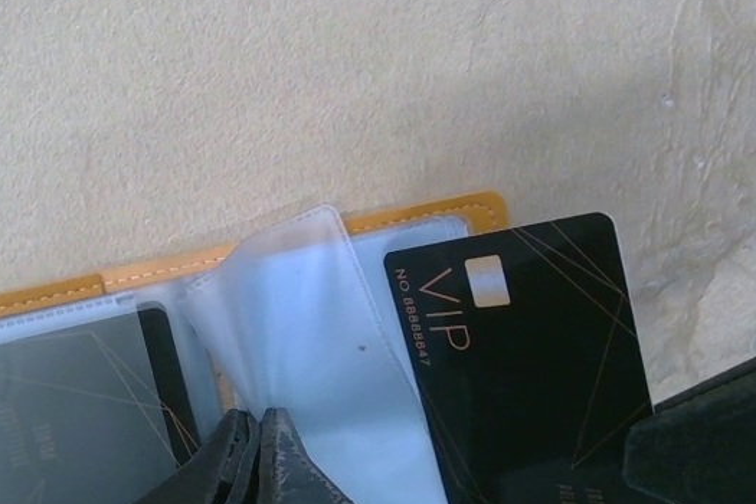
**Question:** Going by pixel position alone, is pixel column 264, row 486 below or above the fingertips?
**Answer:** below

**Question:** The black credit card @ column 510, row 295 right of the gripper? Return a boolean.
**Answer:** true

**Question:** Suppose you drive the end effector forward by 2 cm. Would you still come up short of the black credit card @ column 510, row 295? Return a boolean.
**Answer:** false

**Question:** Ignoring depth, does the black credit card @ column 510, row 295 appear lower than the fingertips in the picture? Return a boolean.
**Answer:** false

